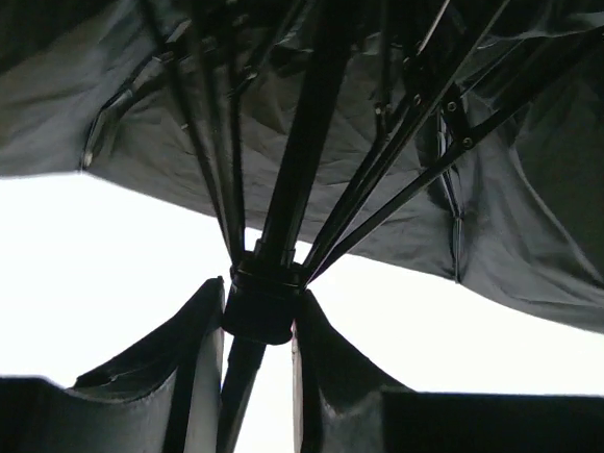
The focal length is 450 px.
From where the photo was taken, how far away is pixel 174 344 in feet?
0.30

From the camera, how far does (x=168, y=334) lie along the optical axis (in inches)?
3.81

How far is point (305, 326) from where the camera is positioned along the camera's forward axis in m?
0.11

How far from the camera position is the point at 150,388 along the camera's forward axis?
66 millimetres

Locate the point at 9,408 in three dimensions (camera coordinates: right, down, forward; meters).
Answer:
(-0.022, 0.014, 0.033)

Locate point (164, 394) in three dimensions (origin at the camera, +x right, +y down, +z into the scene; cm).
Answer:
(-2.1, 2.5, 6.6)

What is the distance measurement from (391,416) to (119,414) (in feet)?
0.10

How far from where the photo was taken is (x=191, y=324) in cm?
10.4

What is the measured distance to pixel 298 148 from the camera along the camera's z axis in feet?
0.43

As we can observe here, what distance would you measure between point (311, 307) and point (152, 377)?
0.175ft

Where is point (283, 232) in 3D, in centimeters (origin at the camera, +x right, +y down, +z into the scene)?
(-0.5, 0.2, 13.0)

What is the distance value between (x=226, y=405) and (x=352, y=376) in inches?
2.58

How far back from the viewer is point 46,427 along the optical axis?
0.04m

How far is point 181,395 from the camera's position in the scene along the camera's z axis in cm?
7.6

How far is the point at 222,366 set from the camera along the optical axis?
0.417ft
